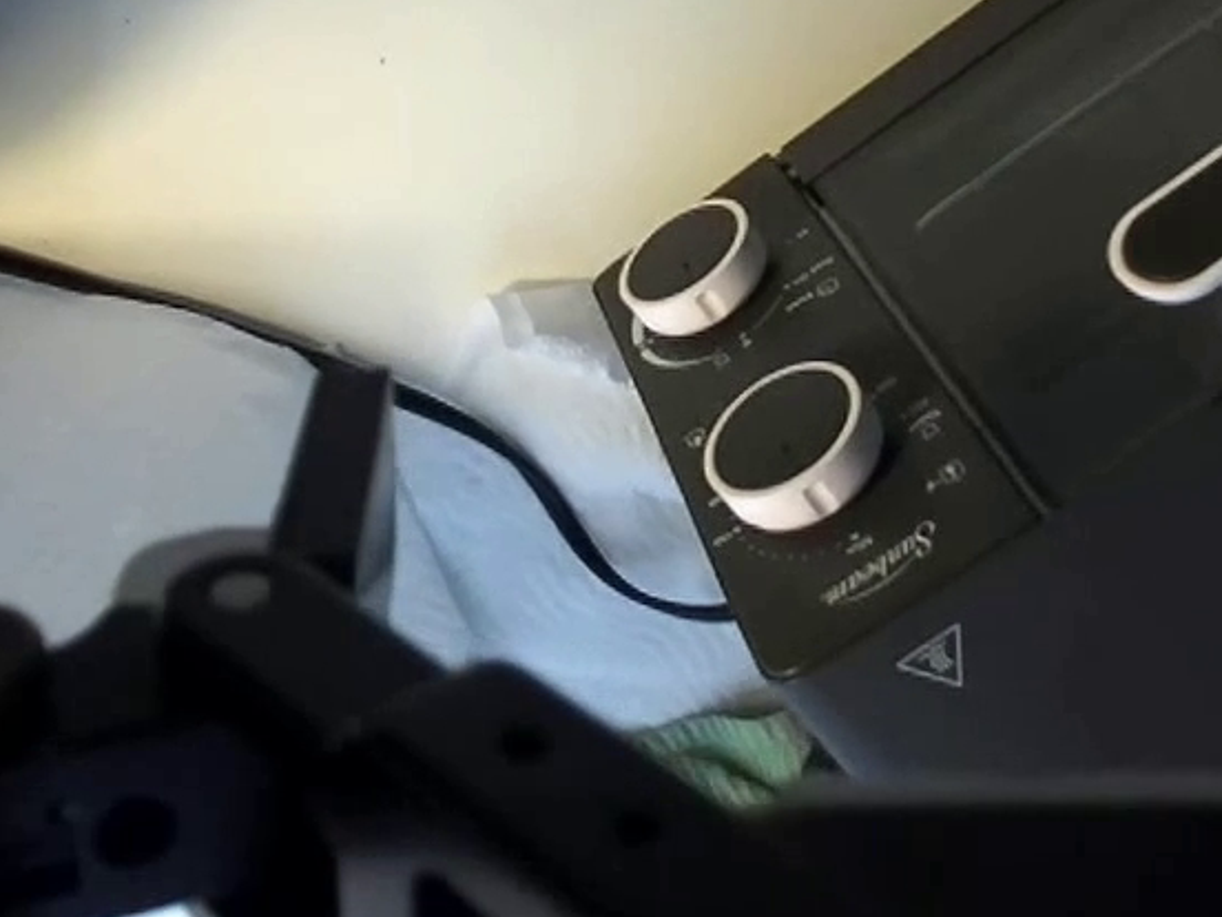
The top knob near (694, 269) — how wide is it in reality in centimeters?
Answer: About 4.1 centimeters, judging by the image.
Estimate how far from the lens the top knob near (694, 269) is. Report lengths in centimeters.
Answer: It's roughly 44.2 centimeters from the lens.
